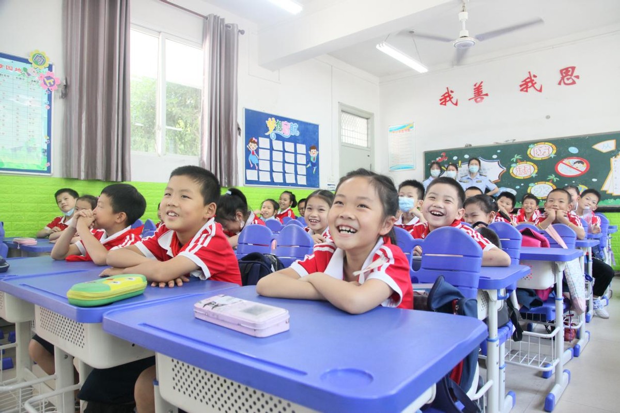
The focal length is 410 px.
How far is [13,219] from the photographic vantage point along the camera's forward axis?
4016 millimetres

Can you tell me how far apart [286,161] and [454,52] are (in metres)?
3.53

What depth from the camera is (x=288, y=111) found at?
6.79 metres

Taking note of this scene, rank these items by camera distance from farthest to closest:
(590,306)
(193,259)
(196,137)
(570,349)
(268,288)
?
(196,137)
(590,306)
(570,349)
(193,259)
(268,288)

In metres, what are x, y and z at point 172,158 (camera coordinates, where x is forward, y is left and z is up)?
(5.29, 1.75, 0.61)

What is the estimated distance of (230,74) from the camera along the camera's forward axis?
5766 millimetres

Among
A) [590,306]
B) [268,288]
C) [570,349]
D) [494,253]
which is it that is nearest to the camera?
[268,288]

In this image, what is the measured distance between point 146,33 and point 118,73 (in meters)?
0.81

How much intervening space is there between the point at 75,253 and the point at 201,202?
903mm

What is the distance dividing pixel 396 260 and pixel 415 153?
291 inches

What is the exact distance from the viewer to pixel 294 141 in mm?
6832

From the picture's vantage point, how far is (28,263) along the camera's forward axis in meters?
1.79

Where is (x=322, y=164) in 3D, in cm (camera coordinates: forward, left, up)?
(738, -22, 75)

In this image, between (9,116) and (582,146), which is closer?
(9,116)

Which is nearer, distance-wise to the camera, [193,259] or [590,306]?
[193,259]

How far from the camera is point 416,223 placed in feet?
10.1

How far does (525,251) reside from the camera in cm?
232

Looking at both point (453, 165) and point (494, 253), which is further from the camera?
point (453, 165)

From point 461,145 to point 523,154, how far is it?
1.06 metres

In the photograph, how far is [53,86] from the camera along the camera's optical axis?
168 inches

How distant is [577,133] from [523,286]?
5286 mm

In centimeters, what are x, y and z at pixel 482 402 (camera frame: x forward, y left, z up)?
(162, -68, -77)

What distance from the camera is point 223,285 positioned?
1324mm
